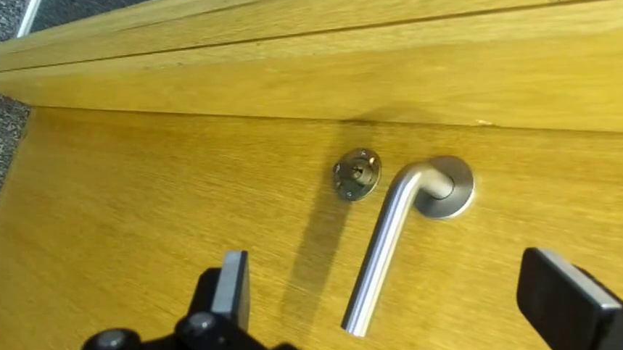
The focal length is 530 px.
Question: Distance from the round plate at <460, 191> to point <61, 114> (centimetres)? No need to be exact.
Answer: The distance separating point <61, 114> and the round plate at <460, 191> is roughly 86 cm.

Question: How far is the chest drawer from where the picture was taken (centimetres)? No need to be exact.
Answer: I'd need a view that shows the chest drawer, and this one doesn't.

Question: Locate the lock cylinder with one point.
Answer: <357, 175>

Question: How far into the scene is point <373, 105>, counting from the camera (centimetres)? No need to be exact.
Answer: From the viewpoint of this photo, point <373, 105> is 41 cm away.

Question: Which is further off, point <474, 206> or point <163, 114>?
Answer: Of the pair point <474, 206> and point <163, 114>, the one farther out is point <163, 114>.

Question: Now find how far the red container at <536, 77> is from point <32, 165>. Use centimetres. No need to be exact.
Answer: This image doesn't seem to have a red container in it.

